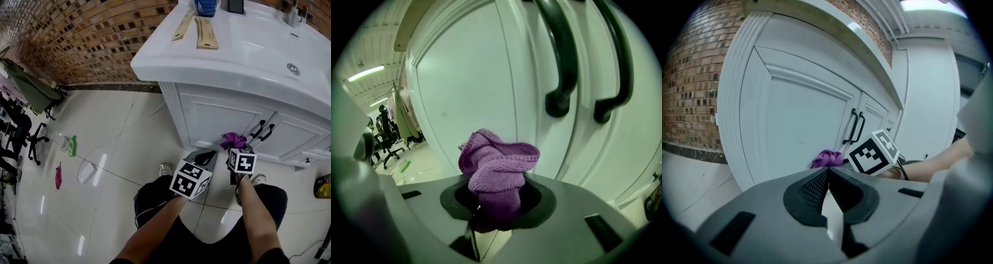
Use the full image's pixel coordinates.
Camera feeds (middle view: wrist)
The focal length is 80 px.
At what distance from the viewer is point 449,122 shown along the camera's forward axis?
0.11 metres

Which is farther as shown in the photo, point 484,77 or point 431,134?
point 431,134

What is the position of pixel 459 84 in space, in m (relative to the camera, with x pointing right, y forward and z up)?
(-0.042, 0.073, 0.053)

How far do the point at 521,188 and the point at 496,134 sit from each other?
0.06 meters

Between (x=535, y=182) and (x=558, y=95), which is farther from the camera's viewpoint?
(x=535, y=182)

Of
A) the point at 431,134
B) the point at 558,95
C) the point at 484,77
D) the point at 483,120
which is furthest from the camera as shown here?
the point at 431,134

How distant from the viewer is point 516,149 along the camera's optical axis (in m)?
0.08

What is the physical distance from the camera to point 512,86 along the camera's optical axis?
55 mm

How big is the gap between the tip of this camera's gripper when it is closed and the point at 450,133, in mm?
91

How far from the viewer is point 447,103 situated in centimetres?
9.3

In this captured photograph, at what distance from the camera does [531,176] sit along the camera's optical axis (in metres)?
0.07

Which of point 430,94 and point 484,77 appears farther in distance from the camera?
point 430,94

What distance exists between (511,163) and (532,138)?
2.8 cm

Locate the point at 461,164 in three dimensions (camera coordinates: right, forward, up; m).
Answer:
(-0.048, 0.094, -0.042)

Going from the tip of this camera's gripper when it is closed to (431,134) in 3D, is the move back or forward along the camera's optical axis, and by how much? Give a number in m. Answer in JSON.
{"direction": "forward", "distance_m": 0.049}

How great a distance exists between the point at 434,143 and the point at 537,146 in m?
0.23

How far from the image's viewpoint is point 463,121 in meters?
0.10

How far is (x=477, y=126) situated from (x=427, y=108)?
0.417 ft

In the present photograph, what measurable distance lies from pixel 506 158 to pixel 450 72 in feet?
0.37

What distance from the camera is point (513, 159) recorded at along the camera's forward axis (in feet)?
0.20

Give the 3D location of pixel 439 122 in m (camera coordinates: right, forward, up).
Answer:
(-0.105, 0.122, 0.019)

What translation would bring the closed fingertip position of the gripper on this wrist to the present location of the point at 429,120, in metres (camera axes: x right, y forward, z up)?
(-0.143, 0.031, 0.079)

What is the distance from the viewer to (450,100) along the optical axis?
8.9cm

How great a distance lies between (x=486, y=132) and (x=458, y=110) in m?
0.05

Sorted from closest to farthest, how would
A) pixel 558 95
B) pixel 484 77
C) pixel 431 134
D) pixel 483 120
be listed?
pixel 558 95 < pixel 484 77 < pixel 483 120 < pixel 431 134

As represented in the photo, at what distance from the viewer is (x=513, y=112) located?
6.4 centimetres

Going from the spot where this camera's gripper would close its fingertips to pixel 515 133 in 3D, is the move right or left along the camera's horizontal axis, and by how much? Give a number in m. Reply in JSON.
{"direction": "right", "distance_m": 0.024}
